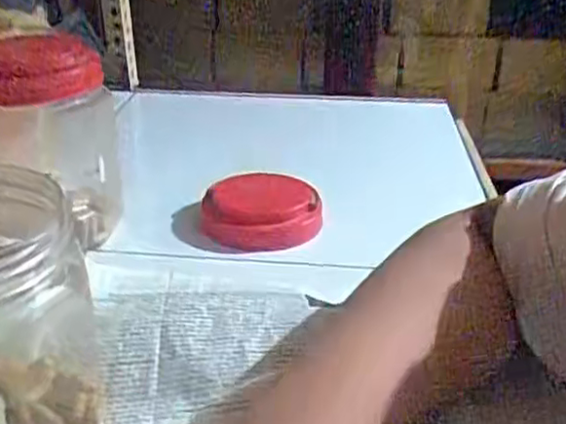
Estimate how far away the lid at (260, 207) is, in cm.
52.5
